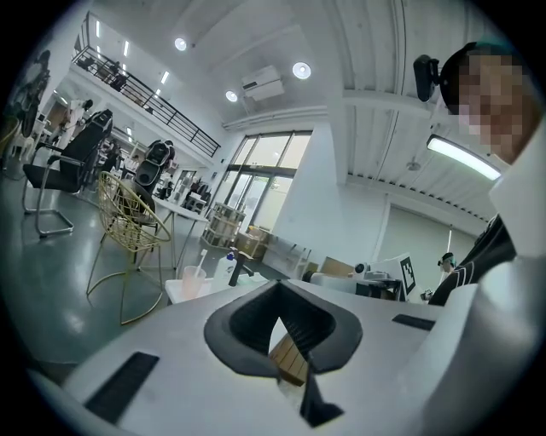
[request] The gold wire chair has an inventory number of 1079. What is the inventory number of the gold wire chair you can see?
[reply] Number 1079
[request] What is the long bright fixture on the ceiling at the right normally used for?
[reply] It is used to light up the room.
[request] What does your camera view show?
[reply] A fisheye view of a bright, high-ceilinged workspace with chairs, tables, tall windows and an upper level behind a railing, with a person with a blurred face at the right and black gripper jaws in front.
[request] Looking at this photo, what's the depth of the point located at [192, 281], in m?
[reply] 0.36 m
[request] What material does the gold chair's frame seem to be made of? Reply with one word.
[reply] Metal
